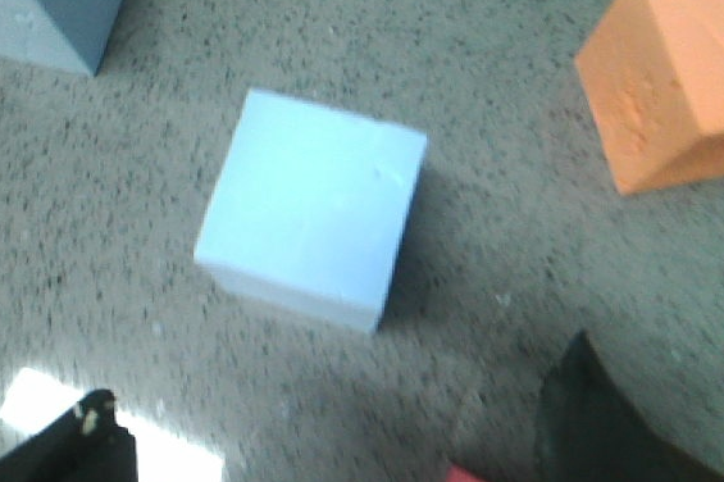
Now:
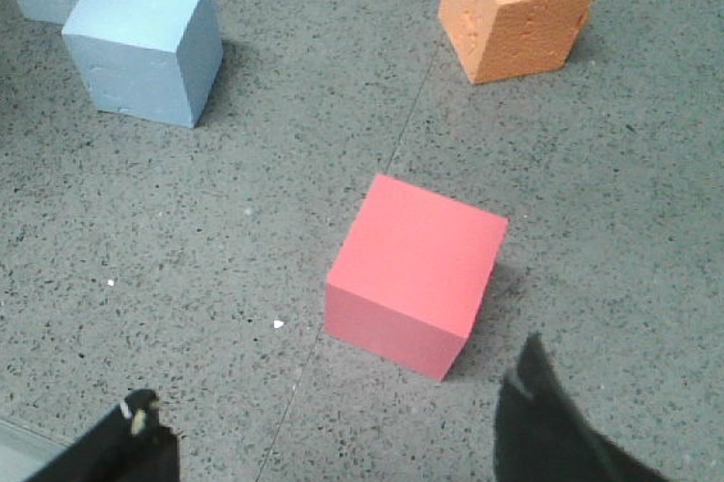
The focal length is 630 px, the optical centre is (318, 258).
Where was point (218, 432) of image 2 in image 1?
out of view
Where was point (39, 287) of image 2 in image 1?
out of view
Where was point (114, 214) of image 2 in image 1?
hidden
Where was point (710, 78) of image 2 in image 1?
out of view
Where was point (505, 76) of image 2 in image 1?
[673, 183]
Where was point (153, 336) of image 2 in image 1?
out of view
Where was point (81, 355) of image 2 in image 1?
out of view
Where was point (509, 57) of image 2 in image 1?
[689, 170]
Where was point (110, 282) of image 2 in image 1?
out of view
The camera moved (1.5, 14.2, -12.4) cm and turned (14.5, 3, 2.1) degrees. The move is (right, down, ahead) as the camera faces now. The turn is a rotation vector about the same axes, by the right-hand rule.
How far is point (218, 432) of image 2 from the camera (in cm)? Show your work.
Same point in image 1: out of view, so can't triangulate
Depth ≈ 28.8 cm
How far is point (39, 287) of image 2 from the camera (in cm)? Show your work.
Same point in image 1: out of view, so can't triangulate
Depth ≈ 32.1 cm
